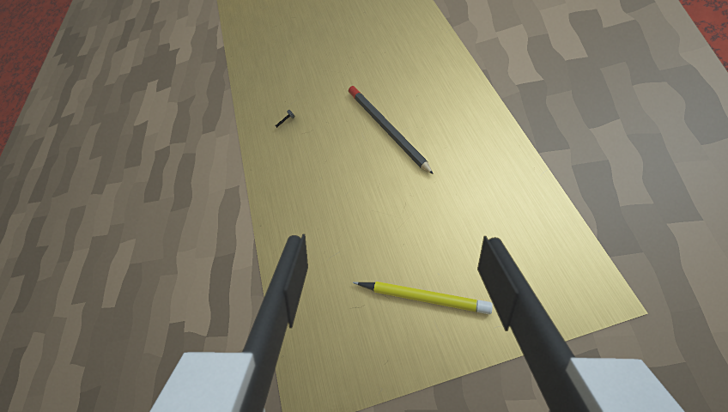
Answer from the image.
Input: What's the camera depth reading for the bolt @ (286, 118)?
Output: 13.7 inches
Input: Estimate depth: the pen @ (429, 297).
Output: 9.3 inches
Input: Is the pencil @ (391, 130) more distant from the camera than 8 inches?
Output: yes
